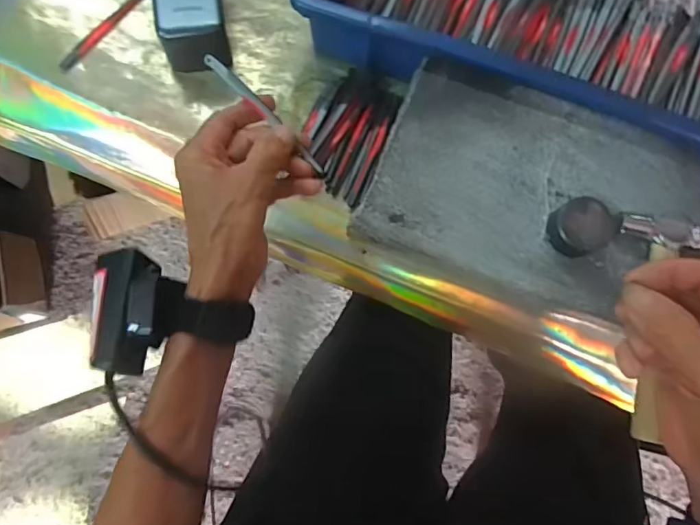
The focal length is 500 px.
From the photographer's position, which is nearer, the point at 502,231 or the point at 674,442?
the point at 674,442

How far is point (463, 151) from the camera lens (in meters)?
0.368

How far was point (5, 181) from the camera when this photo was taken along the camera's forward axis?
0.856 metres

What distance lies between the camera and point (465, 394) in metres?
0.916

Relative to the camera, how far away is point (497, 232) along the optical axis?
0.356 meters

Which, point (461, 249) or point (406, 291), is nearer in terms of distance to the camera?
point (461, 249)

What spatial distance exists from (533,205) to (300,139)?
17.3 centimetres

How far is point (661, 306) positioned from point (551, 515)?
27.5 cm

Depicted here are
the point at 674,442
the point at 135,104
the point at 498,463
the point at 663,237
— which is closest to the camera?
the point at 674,442

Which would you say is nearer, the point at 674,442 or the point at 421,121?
the point at 674,442

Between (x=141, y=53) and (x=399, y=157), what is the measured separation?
244 mm

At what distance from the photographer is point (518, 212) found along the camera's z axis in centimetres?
36.1

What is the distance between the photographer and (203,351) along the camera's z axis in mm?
277

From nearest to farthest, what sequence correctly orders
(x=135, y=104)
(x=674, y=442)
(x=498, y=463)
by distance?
(x=674, y=442), (x=135, y=104), (x=498, y=463)

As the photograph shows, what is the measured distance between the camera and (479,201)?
0.361m

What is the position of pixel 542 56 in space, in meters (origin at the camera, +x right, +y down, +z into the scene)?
(0.158, -0.170, 0.419)

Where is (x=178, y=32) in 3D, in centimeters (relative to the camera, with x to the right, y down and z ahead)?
(-13.4, -17.9, 38.6)

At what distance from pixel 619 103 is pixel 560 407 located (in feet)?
0.895

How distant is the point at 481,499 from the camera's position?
460mm

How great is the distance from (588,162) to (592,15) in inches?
5.51

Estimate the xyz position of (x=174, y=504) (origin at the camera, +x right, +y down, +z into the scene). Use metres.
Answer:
(-0.096, 0.133, 0.265)

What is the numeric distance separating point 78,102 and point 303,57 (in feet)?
0.640

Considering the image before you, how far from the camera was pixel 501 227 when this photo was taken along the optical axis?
357mm
